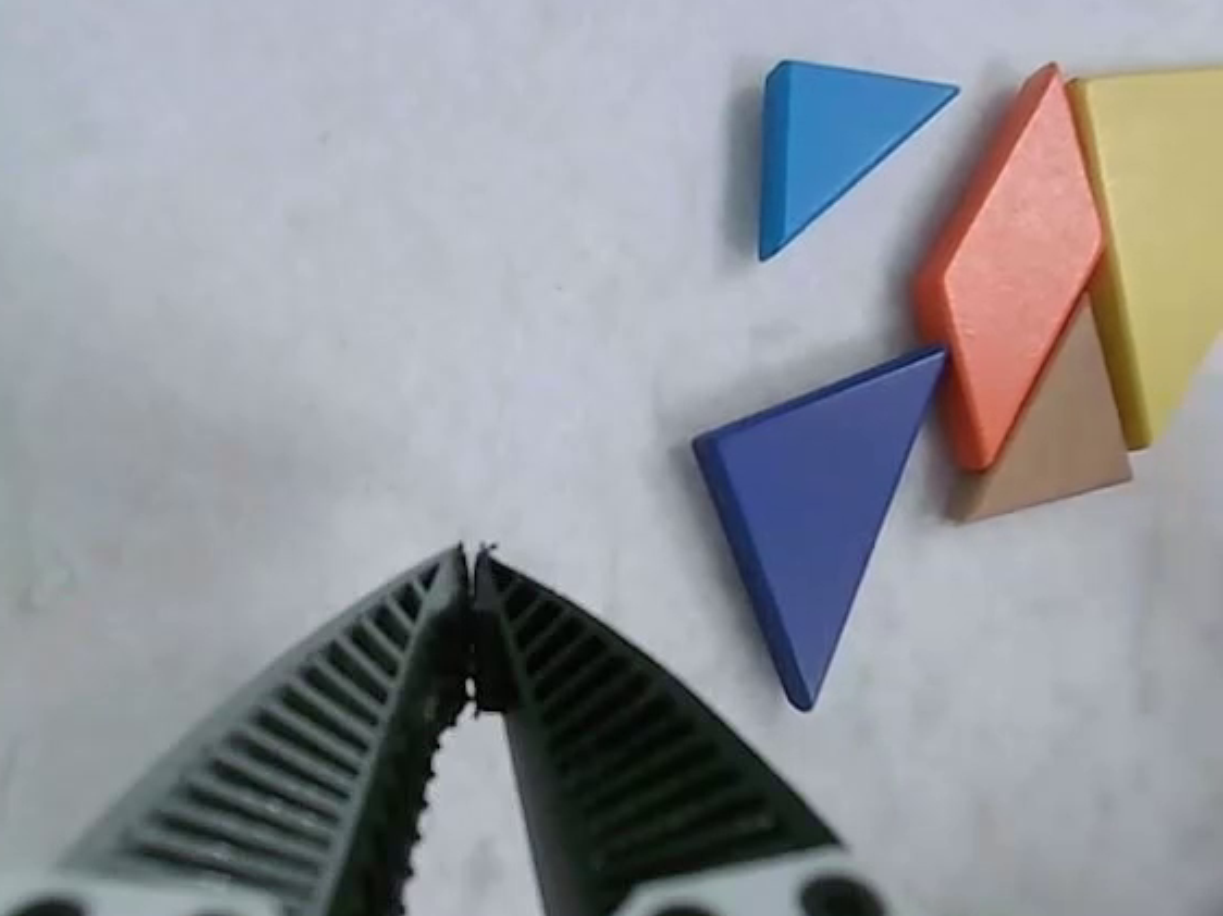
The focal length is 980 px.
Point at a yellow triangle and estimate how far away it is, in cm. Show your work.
Position in the image: (1152, 127)
Edge pixels: (1147, 75), (1170, 418)
Apparent size = √((1170 − 1147)² + (418 − 75)²) = 344 px
Real size ≈ 6.1 cm
Depth = focal length × real size / apparent size = 980 × 6.1 / 344 = 17.4 cm
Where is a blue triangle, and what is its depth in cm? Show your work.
Position in the image: (804, 473)
Edge pixels: (700, 463), (877, 531)
Apparent size = √((877 − 700)² + (531 − 463)²) = 190 px
Real size ≈ 3.1 cm
Depth = focal length × real size / apparent size = 980 × 3.1 / 190 = 16.0 cm
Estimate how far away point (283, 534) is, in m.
0.153
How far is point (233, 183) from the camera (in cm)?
15.6
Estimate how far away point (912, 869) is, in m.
0.165
